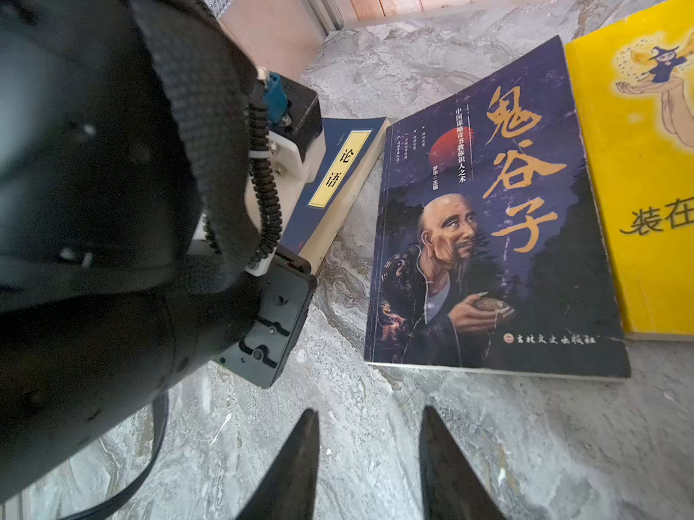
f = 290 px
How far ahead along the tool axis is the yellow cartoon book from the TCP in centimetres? 14
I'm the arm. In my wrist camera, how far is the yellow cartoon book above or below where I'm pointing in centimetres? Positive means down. -10
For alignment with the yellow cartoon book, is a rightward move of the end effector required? yes
